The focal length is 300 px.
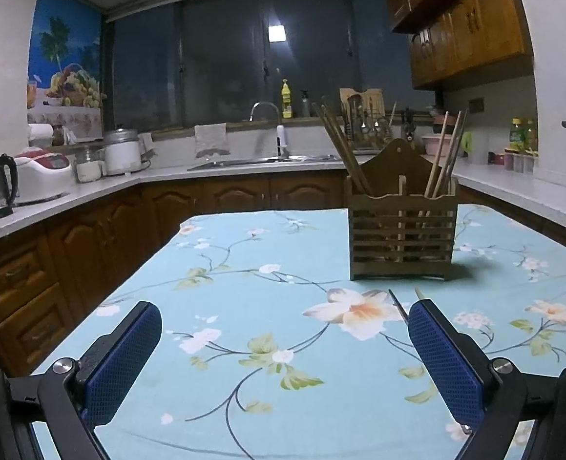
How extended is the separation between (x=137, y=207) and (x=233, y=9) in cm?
163.1

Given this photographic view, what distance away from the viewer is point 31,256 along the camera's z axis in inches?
29.15

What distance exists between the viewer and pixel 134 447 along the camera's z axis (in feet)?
0.502

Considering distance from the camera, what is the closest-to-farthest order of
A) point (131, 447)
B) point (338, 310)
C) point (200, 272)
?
point (131, 447) → point (338, 310) → point (200, 272)

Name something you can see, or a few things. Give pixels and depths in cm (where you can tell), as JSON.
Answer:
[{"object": "table", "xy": [247, 456], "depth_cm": 15.6}, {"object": "sink", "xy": [267, 160]}]

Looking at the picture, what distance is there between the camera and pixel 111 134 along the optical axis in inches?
64.51

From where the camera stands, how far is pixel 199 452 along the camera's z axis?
15.7cm

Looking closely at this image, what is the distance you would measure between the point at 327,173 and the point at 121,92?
6.045 ft

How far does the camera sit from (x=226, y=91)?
1.985m

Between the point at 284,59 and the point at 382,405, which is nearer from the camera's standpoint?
the point at 382,405

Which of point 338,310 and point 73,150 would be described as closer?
point 338,310

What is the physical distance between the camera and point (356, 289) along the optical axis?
36.9 cm

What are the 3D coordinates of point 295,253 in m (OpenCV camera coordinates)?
(0.021, 0.039, 0.496)

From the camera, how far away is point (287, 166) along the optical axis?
1405 mm

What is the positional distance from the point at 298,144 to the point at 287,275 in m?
1.597

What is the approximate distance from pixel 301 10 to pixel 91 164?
1.804m

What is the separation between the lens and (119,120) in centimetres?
207.0

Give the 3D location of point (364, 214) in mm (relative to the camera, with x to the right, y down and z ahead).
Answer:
(102, -19, 367)
